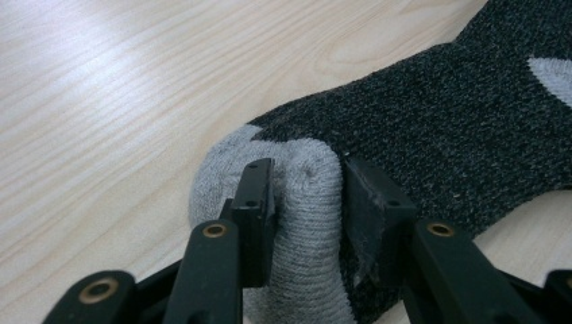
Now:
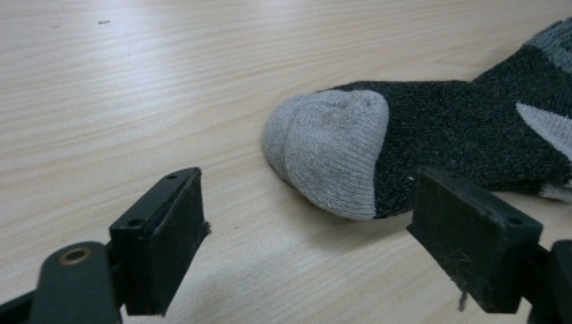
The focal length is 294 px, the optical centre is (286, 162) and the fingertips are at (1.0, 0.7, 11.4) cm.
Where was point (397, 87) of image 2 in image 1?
[353, 98]
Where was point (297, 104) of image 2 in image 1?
[221, 166]
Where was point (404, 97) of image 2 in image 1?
[365, 114]
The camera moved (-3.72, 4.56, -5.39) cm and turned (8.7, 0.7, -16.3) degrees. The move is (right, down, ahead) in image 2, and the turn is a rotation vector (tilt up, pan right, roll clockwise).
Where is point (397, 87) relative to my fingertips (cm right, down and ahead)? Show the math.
Match in image 1: (353, 98)
Lens distortion: small
Without the rotation = (353, 98) rotated by (-8.7, -0.7, 16.3) degrees = (357, 163)
Parallax in y = 163 - 87 = 76 px
Pixels from centre = 163 - 162 = 1 px
Depth = (focal length * move down - pixels from centre * move ahead) / parallax = (294 * 4.56 - 1 * (-5.39)) / 76 = (1340.64 - (-5.39)) / 76 = 1346.03 / 76 = 17.7 cm
Right of the camera = (x - centre x) * depth / focal length = (397 - 286) * 17.7 / 294 = 6.7 cm
Down from the camera = (y - centre y) * depth / focal length = (87 - 162) * 17.7 / 294 = -4.5 cm
From the fingertips = (right, down, depth) - fingertips = (6.7, -4.5, 17.7) - (1.0, 0.7, 11.4) = (5.7, -5.2, 6.3) cm
Would closing now pinch that exact spot? no
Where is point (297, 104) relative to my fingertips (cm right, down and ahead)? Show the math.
Match in image 1: (221, 166)
Lens distortion: small
Without the rotation = (221, 166) rotated by (-8.7, -0.7, 16.3) degrees = (212, 191)
Parallax in y = 191 - 104 = 87 px
Pixels from centre = 191 - 162 = 29 px
Depth = (focal length * move down - pixels from centre * move ahead) / parallax = (294 * 4.56 - 29 * (-5.39)) / 87 = (1340.64 - (-156.31)) / 87 = 1496.95 / 87 = 17.2 cm
Right of the camera = (x - centre x) * depth / focal length = (297 - 286) * 17.2 / 294 = 0.6 cm
Down from the camera = (y - centre y) * depth / focal length = (104 - 162) * 17.2 / 294 = -3.4 cm
From the fingertips = (right, down, depth) - fingertips = (0.6, -3.4, 17.2) - (1.0, 0.7, 11.4) = (-0.4, -4.1, 5.8) cm
Would closing now pinch that exact spot? no
